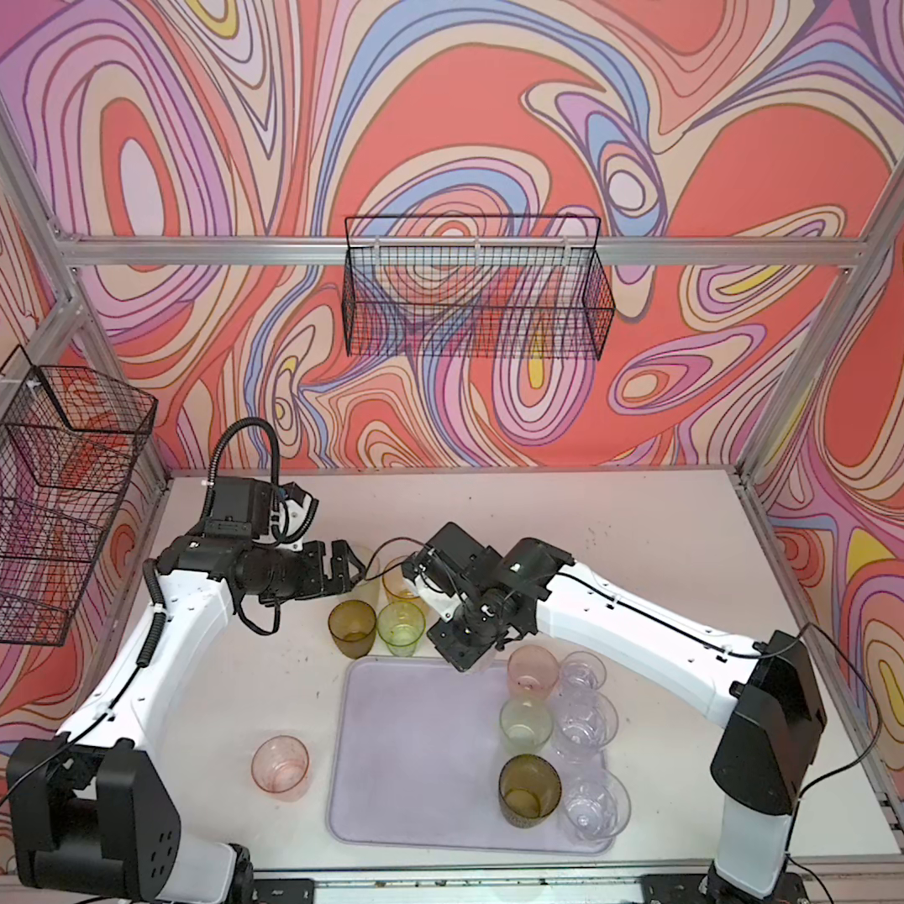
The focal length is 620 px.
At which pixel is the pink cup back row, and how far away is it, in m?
(533, 670), 0.923 m
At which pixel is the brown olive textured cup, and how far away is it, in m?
(528, 787), 0.834 m
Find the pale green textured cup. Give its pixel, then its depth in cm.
(525, 724), 89.5 cm
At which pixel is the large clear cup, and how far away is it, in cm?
(597, 806), 82.3 cm
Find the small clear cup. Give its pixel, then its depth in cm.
(586, 670), 90.8 cm
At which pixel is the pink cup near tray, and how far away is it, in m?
(281, 764), 0.862 m
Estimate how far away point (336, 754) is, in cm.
87.1
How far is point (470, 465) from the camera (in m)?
1.267
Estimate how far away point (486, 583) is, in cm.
59.4
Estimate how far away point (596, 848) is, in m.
0.792
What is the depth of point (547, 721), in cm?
83.2
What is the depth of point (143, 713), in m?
0.452
